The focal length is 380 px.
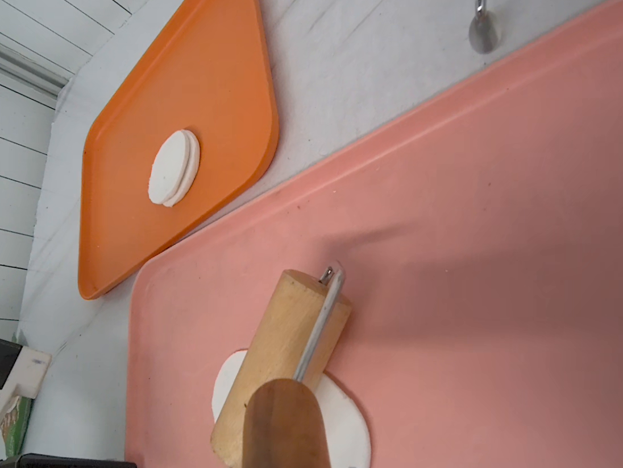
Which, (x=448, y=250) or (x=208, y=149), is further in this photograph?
(x=208, y=149)

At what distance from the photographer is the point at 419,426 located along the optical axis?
0.524 ft

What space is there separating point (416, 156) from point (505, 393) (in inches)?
4.19

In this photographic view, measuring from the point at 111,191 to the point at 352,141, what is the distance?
305 mm

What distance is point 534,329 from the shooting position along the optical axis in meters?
0.144

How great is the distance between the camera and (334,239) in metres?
0.211

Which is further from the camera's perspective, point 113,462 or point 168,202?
point 168,202

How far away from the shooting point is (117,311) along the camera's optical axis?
1.163 ft

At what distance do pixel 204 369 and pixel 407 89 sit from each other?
202mm

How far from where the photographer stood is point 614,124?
0.146 metres

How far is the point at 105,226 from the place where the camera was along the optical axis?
15.87 inches

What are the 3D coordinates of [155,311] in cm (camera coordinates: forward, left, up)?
(30.3, 12.8, -5.9)

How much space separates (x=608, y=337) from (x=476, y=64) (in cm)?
12.1

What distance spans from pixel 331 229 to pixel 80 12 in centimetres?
56.8

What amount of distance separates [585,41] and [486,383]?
12.9 centimetres

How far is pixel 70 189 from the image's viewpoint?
51.6 centimetres

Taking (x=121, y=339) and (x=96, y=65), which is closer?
(x=121, y=339)

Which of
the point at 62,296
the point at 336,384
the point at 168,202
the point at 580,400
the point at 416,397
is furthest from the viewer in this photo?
the point at 62,296

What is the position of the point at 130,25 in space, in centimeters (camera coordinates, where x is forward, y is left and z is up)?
(50.8, 23.2, 24.4)

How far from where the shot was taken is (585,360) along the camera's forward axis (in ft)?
0.436

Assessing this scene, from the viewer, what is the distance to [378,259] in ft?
0.629

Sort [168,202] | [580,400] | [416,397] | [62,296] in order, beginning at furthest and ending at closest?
[62,296]
[168,202]
[416,397]
[580,400]

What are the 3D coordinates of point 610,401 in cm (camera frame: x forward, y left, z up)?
(12.6, -10.0, -5.2)
